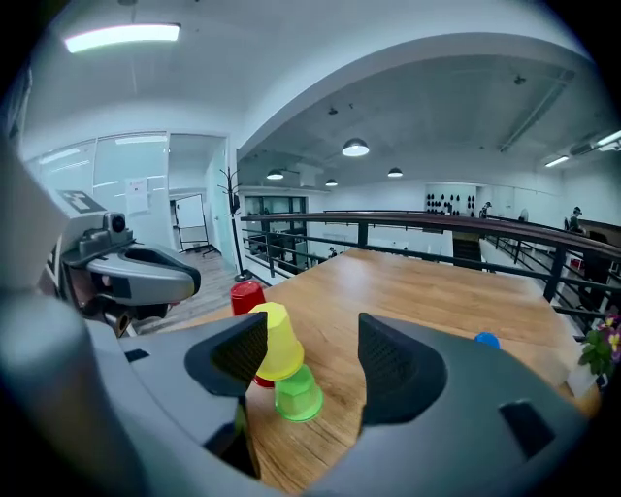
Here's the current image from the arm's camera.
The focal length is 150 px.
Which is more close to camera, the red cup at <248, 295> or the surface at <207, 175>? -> The red cup at <248, 295>
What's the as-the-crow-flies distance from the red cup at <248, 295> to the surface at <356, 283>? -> 40 cm
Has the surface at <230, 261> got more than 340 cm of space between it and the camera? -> No
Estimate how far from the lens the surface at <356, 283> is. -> 49 cm
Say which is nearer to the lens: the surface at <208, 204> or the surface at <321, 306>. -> The surface at <321, 306>
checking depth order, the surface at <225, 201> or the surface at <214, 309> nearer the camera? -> The surface at <214, 309>
